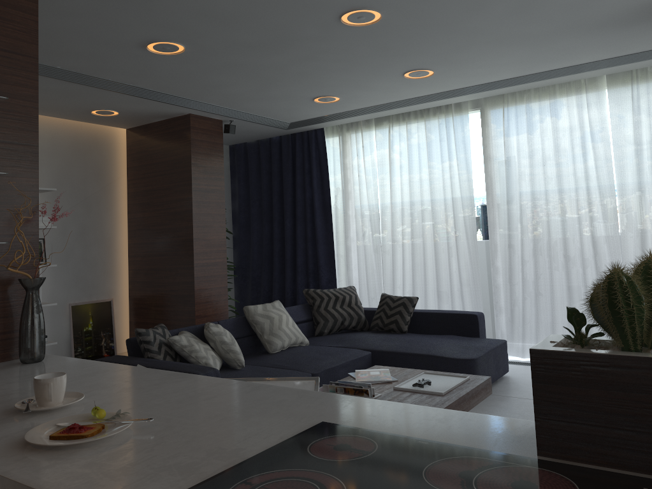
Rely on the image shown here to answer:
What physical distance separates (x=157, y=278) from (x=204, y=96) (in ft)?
6.68

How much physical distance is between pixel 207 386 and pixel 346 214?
15.9 ft

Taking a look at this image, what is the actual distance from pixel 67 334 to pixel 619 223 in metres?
5.33

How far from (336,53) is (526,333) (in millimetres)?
3208

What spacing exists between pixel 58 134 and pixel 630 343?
581 cm

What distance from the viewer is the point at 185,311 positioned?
18.6 feet

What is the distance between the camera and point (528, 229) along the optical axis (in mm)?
5394

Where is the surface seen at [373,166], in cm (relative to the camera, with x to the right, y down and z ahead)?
(54, -89, 634)

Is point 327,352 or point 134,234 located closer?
point 327,352

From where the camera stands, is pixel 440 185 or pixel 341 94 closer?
pixel 341 94

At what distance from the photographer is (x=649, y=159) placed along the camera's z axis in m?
4.78

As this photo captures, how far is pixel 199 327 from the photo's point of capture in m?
4.38

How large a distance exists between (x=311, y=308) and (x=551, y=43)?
10.5 ft

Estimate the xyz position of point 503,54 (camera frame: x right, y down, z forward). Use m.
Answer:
(1.35, -1.44, 4.17)

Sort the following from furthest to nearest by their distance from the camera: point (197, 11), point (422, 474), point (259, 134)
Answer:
point (259, 134), point (197, 11), point (422, 474)

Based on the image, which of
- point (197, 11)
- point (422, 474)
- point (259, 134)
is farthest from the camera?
point (259, 134)

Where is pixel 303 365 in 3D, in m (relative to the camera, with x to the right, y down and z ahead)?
(-0.17, 0.88, 4.19)

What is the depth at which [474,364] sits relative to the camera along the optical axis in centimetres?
425

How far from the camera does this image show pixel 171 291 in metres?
5.79

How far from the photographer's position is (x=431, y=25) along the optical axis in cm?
352

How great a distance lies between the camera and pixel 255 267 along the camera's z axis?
7.29 meters

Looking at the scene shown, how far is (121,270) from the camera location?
20.5 feet

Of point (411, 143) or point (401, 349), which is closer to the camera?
point (401, 349)
